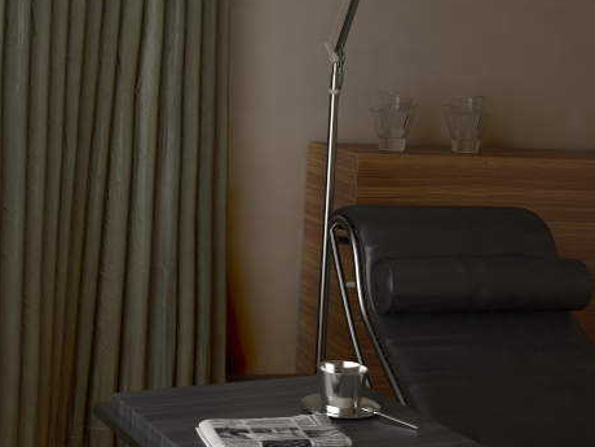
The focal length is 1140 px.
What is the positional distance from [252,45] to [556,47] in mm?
1179

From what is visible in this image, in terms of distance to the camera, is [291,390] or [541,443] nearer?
[291,390]

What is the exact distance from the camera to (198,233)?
3.49 meters

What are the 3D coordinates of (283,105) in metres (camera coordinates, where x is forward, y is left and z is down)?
(3.87, 0.05, -0.40)

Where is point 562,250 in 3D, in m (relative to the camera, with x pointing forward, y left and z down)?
(3.82, -0.86, 0.08)

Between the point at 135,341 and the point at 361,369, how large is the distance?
1.22 metres

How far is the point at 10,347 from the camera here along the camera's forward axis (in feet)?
8.76

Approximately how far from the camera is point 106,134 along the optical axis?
306 cm

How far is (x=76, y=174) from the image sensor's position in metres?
2.97

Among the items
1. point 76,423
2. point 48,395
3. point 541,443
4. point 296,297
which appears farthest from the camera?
point 296,297

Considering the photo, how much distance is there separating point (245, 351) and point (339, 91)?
1.16m

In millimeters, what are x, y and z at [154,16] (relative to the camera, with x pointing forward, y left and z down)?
(3168, 403, -582)

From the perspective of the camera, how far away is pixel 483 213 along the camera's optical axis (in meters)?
3.11

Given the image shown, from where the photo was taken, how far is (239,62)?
12.4 feet

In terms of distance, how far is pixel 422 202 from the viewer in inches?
142

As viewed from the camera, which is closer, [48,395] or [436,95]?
[48,395]

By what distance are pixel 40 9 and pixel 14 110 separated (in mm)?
256

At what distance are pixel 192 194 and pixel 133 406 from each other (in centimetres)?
133

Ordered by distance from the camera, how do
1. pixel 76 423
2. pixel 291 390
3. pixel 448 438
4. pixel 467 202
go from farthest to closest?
pixel 467 202
pixel 76 423
pixel 291 390
pixel 448 438

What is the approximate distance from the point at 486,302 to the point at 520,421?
1.01 feet

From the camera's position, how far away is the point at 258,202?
3.89 m

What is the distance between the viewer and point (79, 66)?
2.85 metres

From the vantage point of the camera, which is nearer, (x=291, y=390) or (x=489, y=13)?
(x=291, y=390)
